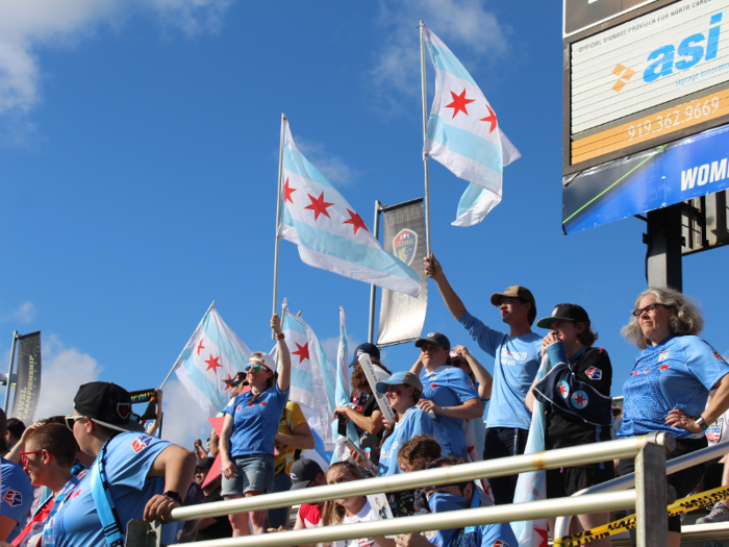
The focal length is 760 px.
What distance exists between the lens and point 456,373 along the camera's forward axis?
6.02 metres

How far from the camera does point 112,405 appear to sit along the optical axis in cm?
389

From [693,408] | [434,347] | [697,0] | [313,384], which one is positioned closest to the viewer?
[693,408]

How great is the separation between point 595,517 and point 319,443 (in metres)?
7.37

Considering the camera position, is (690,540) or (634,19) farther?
(634,19)

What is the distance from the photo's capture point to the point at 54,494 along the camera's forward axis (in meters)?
4.70

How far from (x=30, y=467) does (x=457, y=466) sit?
125 inches

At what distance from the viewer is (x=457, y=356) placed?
273 inches

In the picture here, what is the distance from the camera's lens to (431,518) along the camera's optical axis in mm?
2105

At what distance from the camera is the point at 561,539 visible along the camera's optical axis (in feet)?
7.41

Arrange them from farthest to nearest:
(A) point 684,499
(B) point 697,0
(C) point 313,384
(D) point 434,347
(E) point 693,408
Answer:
(C) point 313,384 → (B) point 697,0 → (D) point 434,347 → (E) point 693,408 → (A) point 684,499

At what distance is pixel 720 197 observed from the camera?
9.27 meters

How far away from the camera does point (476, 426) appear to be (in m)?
6.43

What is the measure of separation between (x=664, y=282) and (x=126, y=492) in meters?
6.72

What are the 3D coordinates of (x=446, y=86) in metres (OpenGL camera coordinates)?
(0.91, 2.08, -8.47)

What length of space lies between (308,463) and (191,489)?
3.56 feet

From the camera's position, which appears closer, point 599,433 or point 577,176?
point 599,433

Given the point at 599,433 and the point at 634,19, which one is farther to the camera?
the point at 634,19

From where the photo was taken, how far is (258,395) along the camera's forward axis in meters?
6.97

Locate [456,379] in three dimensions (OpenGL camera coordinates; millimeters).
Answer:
(721, -831, -5953)

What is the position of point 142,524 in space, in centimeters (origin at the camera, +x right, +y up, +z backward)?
(-90, -101, -307)

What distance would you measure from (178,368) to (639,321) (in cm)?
1019

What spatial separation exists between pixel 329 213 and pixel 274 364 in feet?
7.35
